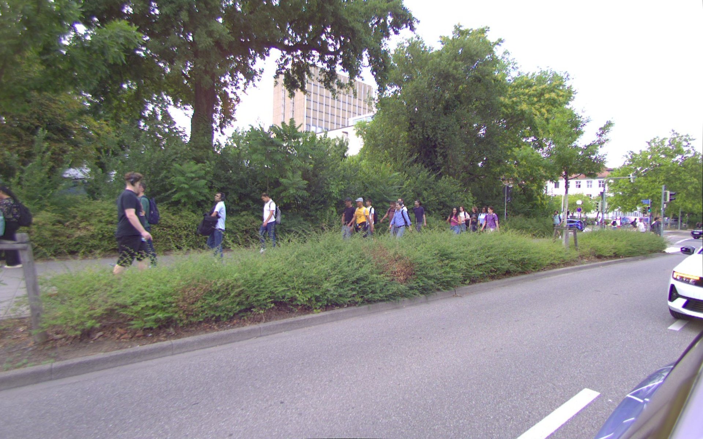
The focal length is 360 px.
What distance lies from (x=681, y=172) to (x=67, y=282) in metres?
63.4

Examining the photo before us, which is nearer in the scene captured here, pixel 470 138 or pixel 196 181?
pixel 196 181

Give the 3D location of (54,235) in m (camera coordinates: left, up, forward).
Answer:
(6.82, -0.45, 8.49)

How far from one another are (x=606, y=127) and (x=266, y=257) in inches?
461

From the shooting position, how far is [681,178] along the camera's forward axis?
139 feet

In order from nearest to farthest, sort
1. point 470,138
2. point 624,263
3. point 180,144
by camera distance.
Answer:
point 180,144 < point 624,263 < point 470,138

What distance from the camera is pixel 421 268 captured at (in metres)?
6.56

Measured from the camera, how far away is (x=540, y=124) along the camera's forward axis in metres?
13.0

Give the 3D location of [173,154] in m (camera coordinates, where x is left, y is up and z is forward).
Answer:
(5.41, 1.84, 11.35)

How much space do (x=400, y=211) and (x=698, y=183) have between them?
48.6 meters

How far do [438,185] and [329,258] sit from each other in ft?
44.1

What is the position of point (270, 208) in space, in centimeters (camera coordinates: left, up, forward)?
(218, 18, 1032)

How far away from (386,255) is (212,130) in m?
10.6

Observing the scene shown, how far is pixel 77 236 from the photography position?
338 inches

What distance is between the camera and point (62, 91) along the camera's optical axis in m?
3.99

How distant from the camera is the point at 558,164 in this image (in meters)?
12.2

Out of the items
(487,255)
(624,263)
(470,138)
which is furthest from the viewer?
(470,138)

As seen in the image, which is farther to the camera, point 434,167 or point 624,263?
point 434,167

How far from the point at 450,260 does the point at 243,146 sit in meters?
8.38

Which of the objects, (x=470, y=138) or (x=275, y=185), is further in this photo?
(x=470, y=138)

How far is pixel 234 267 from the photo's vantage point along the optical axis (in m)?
4.78

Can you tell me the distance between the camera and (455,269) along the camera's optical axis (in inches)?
278

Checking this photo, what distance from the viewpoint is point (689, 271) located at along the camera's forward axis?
17.4 ft
